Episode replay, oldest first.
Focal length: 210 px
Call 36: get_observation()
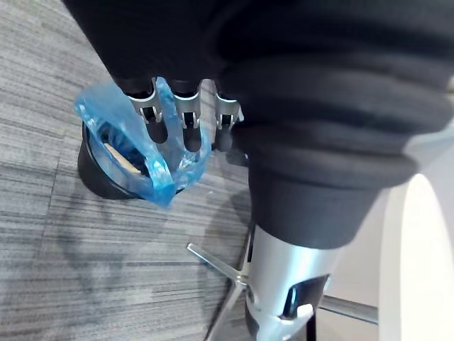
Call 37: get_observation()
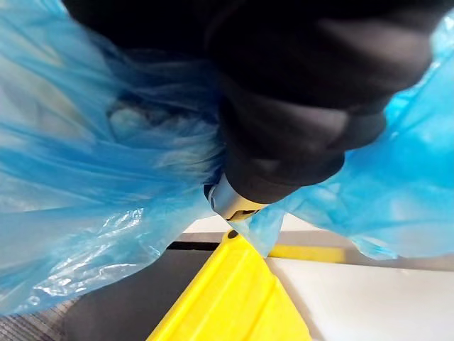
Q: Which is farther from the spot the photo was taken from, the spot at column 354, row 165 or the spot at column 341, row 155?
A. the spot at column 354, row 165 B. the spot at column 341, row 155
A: A
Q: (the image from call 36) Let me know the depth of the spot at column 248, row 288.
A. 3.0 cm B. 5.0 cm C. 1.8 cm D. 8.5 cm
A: D
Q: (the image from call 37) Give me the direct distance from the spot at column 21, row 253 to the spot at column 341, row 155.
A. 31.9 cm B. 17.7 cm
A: B
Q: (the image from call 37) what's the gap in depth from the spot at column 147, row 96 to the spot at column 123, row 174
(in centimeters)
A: 2.3 cm
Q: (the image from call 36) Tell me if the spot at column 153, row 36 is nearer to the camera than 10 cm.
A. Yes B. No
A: A
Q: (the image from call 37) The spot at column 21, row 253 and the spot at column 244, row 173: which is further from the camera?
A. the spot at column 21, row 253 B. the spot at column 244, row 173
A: A
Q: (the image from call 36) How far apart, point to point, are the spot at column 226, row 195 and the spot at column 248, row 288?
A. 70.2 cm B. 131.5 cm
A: A
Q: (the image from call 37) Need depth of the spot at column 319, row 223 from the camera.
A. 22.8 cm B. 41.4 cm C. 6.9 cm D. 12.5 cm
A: D
